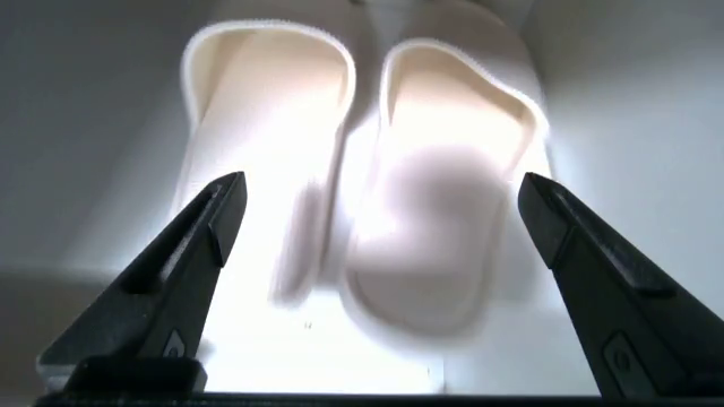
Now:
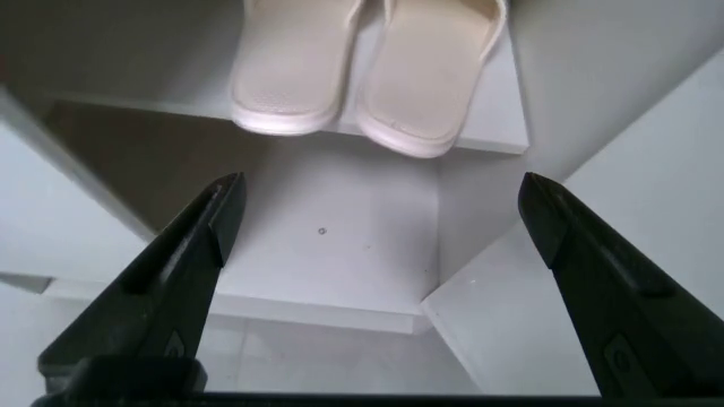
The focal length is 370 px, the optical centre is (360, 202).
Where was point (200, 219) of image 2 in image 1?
on the gripper
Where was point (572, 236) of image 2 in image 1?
on the gripper
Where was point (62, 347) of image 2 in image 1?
on the gripper
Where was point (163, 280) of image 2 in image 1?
on the gripper
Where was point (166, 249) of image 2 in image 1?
on the gripper
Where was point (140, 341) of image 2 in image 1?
on the gripper
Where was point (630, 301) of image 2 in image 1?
on the gripper
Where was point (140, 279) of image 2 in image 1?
on the gripper
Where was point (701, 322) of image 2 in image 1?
on the gripper
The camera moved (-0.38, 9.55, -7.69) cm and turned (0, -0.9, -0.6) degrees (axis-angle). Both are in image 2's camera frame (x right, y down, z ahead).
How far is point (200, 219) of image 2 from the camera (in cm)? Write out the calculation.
Same point in image 1: it moves with the camera, so can't triangulate
Estimated depth ≈ 9.9 cm
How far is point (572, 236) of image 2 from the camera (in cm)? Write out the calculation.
Same point in image 1: it moves with the camera, so can't triangulate
Estimated depth ≈ 9.5 cm
